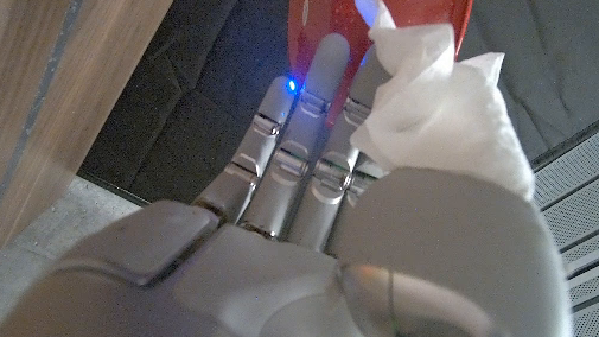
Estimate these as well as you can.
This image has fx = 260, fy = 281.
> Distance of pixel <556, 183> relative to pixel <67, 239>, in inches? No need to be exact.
approx. 73 in
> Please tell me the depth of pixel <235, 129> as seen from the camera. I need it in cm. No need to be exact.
approx. 66 cm
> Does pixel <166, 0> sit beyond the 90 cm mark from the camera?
no
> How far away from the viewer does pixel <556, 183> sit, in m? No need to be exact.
approx. 1.16 m
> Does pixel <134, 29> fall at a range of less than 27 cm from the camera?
no
